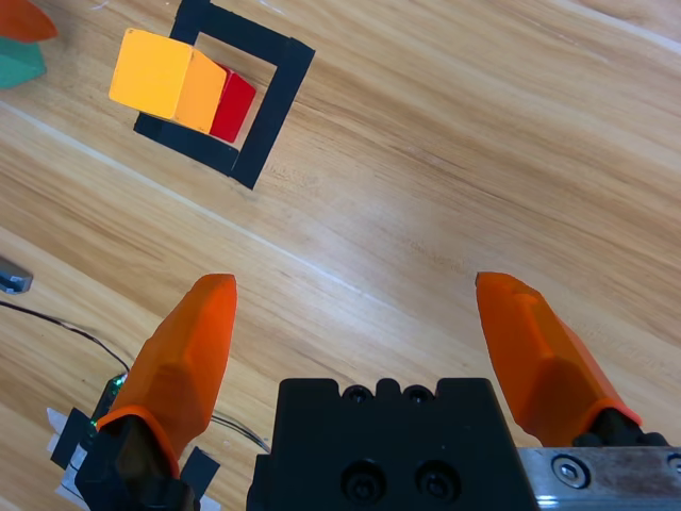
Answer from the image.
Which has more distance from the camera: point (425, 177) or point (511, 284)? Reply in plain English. Point (425, 177) is more distant.
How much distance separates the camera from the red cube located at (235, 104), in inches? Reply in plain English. Maybe 10.6 inches.
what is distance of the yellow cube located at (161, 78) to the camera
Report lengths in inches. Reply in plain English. The depth is 8.3 inches.
